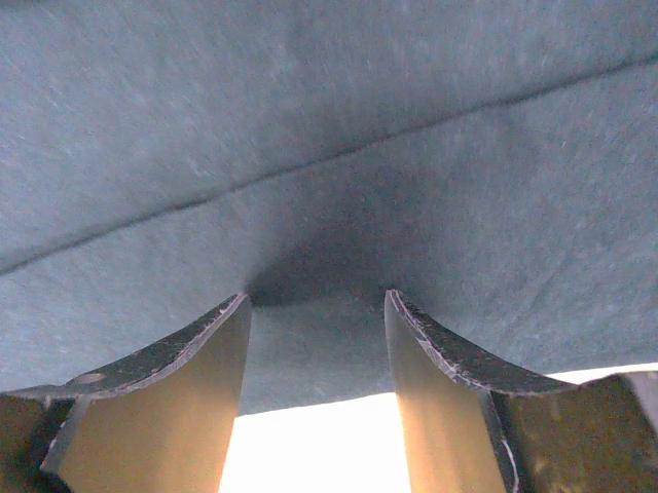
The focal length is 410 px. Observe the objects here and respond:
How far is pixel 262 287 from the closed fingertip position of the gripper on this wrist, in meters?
0.022

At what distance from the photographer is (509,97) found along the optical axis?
0.120 m

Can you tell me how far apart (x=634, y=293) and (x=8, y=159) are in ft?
0.746

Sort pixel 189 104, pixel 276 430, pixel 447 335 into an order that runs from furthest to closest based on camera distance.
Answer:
pixel 276 430 > pixel 189 104 > pixel 447 335

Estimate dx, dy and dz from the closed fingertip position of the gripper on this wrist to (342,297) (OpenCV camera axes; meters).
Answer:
(0.010, -0.001, 0.006)

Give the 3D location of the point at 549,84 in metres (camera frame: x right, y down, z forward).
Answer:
(0.064, -0.048, 0.117)

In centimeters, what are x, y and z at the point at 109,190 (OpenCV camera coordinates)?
(-7.8, -2.1, 14.1)

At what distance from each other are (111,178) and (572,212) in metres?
0.157

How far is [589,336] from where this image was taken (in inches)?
6.21

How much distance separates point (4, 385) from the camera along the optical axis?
0.631 feet

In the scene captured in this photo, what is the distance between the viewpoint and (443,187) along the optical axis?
133mm

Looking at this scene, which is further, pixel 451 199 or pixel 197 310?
pixel 197 310

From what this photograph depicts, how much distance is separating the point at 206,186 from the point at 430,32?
85mm

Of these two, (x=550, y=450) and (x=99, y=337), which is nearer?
(x=550, y=450)

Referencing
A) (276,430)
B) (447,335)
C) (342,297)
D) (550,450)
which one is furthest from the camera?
(276,430)

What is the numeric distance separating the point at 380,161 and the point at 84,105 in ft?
0.315

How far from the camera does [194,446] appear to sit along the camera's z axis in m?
0.090

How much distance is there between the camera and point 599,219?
135mm

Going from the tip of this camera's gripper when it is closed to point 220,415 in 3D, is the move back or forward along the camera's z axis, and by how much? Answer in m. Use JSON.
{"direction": "back", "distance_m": 0.040}

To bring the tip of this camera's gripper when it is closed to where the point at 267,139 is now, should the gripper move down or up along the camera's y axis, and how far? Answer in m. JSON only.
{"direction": "up", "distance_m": 0.054}

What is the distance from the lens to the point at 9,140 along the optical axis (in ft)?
0.443

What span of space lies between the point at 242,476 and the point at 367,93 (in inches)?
7.86

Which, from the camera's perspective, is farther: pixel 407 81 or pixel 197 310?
pixel 197 310

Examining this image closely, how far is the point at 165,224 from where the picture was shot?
14.6 cm

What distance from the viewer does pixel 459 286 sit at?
0.492 ft

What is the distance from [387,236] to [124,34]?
102 millimetres

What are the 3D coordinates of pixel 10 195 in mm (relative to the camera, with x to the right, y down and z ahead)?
(-115, -19, 145)
